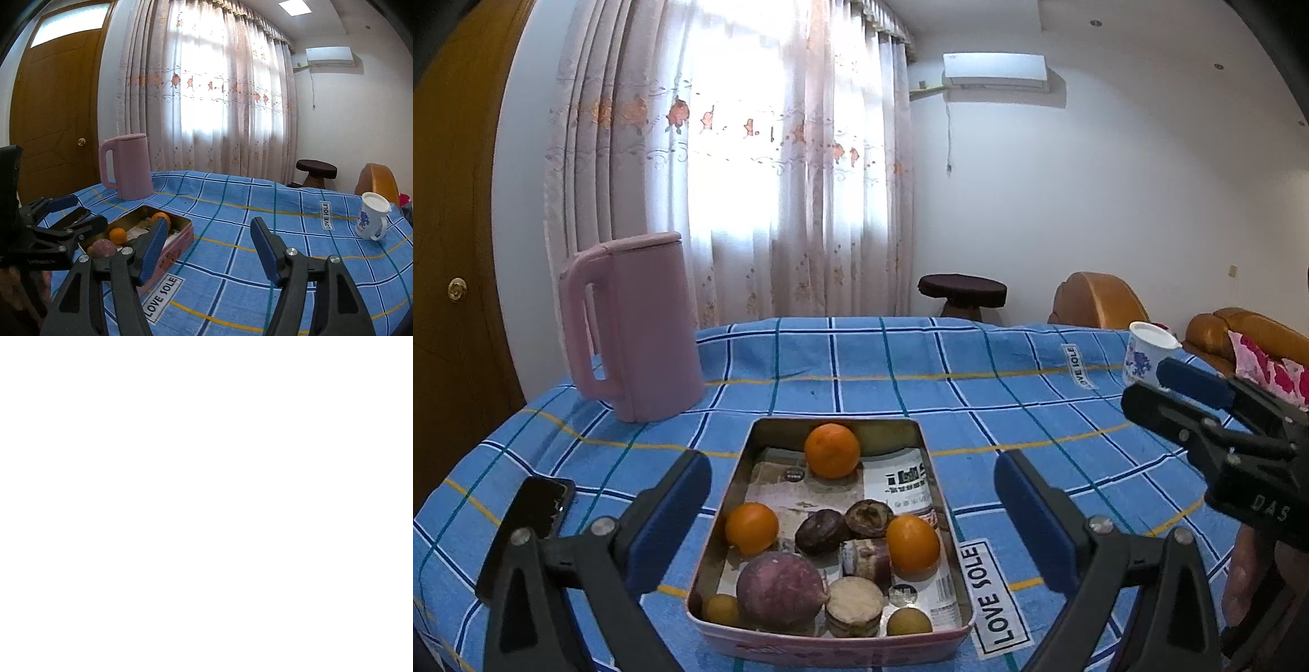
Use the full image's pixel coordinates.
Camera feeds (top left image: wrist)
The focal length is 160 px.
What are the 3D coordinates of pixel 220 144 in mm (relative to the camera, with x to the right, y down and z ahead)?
(112, -314, 1452)

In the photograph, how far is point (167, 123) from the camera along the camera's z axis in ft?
3.675

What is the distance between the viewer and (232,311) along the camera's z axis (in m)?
0.156

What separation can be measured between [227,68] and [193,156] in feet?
3.037

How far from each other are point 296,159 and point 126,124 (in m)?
2.418

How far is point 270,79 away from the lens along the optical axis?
1647mm

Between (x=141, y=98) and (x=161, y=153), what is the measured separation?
0.440m

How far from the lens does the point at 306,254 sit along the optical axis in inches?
9.39

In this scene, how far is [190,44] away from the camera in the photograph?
100.6 cm

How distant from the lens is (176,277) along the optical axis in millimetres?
217

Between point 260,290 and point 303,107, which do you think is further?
point 303,107

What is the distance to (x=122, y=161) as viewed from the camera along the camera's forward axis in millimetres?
454

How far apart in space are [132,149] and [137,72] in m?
0.793

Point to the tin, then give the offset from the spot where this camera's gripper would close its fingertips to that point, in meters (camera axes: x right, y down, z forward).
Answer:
[178, 244], offset (-0.053, 0.081, 0.130)

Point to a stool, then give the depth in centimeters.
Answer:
(316, 170), 162.6 centimeters

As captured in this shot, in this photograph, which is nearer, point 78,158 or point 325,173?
point 78,158

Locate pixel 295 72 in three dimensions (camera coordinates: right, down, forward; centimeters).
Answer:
(146.0, -176.0, 189.9)

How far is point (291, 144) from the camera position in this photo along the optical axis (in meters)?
2.137

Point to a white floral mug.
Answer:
(370, 220)

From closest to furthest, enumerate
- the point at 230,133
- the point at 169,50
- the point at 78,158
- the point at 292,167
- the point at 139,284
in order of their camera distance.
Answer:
the point at 139,284 < the point at 78,158 < the point at 169,50 < the point at 230,133 < the point at 292,167
